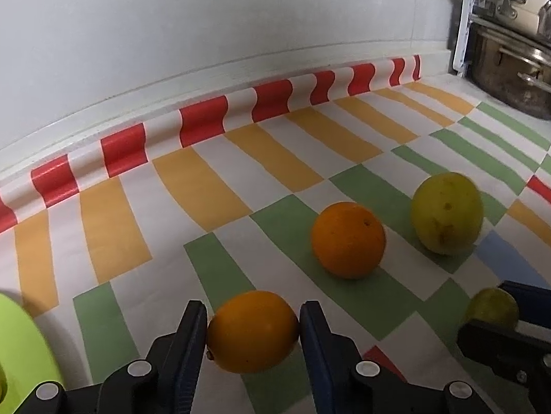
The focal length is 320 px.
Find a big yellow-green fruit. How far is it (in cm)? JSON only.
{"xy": [447, 205], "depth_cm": 15.0}
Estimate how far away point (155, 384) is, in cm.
7.5
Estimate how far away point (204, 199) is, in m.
0.225
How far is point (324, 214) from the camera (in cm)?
16.3
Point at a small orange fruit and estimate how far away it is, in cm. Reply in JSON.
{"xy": [346, 235], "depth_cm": 15.3}
